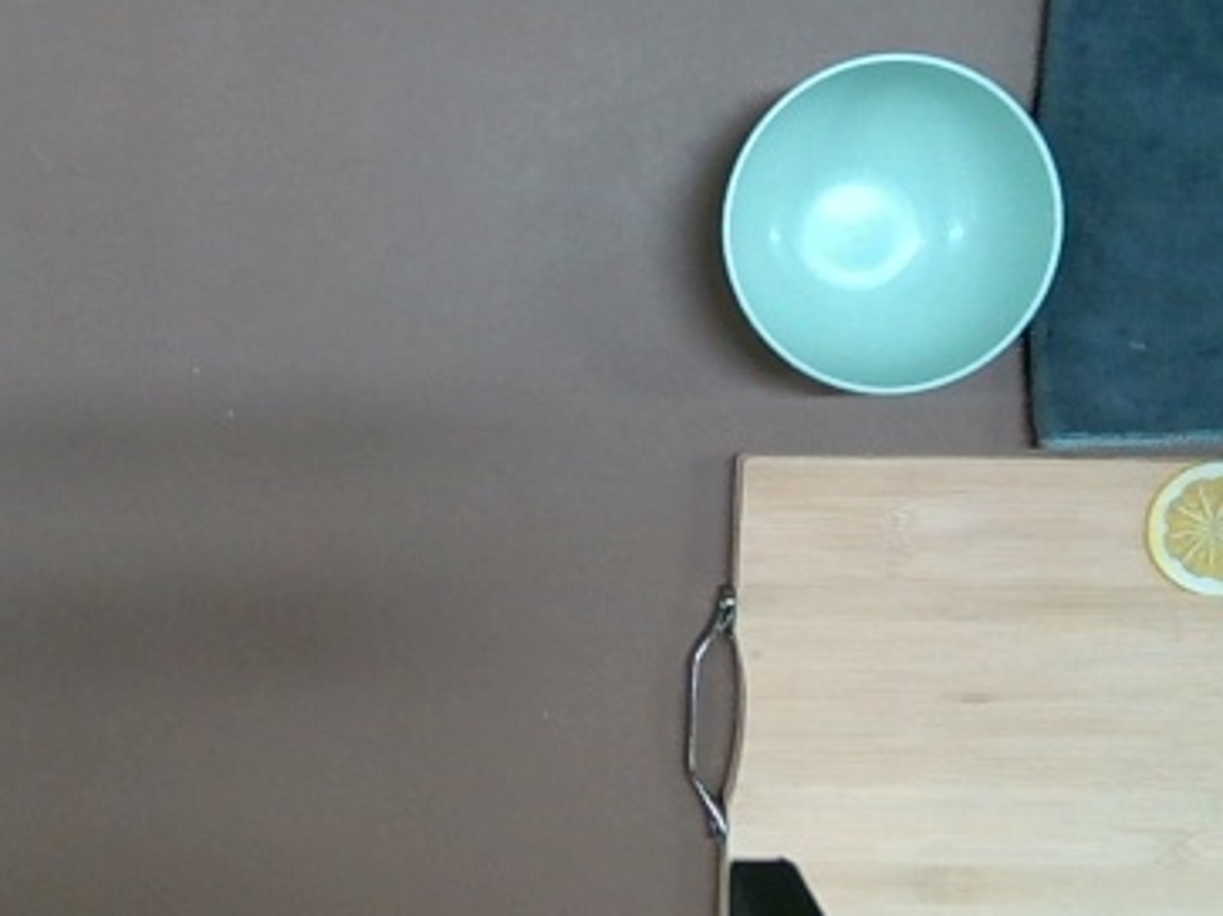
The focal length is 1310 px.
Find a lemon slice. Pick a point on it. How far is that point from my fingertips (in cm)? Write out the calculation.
Where the fingertips would meet: at (347, 883), depth ≈ 16.4 cm
Lemon slice: at (1217, 522), depth ≈ 56.0 cm
Forward = object depth - fingertip depth = 56.0 - 16.4 = 39.6 cm
Right of the fingertips ≈ 34.9 cm
Down from the fingertips ≈ -1.0 cm
Total distance = √(forward² + right² + down²) = √(39.6² + 34.9² + (-1.0)²) = 52.8 cm
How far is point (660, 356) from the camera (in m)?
0.578
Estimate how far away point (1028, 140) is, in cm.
51.2
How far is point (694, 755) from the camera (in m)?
0.591
